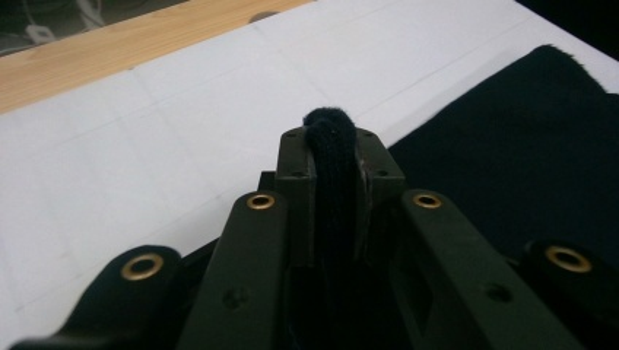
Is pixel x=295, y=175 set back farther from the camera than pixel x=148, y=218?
No
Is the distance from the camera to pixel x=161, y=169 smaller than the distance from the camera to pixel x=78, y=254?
No
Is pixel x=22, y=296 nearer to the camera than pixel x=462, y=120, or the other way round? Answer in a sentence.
Of pixel x=462, y=120 and pixel x=22, y=296, the shallower in depth is pixel x=22, y=296.
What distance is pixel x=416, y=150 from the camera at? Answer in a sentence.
Pixel x=416, y=150 sits 24 cm from the camera.
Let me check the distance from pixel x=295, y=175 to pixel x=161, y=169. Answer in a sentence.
A straight line from pixel x=295, y=175 to pixel x=161, y=169 would be 17 cm long.
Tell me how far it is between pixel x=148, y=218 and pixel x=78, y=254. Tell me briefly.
Straight-line distance, pixel x=148, y=218 to pixel x=78, y=254: 4 cm.
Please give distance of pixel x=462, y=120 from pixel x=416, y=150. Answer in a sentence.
The straight-line distance between pixel x=462, y=120 and pixel x=416, y=150 is 5 cm.
